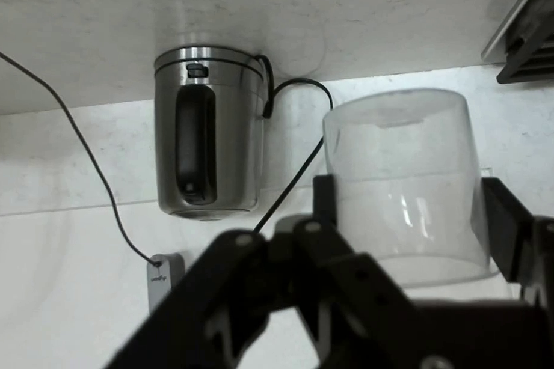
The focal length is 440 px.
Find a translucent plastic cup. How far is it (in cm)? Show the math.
Pixel: (402, 159)
Opposite edges: (391, 92), (422, 286)
Span in pixels = sqrt((422 - 391)^2 + (286 - 92)^2) = 196 px
True span: about 6.8 cm
Distance = focal length * true span / span in pixels = 440 * 6.8 / 196 = 15.3 cm
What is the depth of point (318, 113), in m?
0.643
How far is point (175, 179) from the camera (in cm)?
48.1
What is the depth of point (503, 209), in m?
0.140
